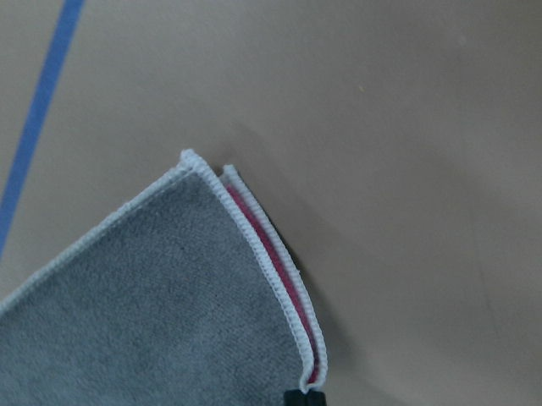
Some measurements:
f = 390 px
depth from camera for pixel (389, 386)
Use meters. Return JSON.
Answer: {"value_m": 0.196}
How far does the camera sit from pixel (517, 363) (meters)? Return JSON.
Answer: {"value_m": 0.181}
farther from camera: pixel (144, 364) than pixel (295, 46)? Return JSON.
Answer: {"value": true}
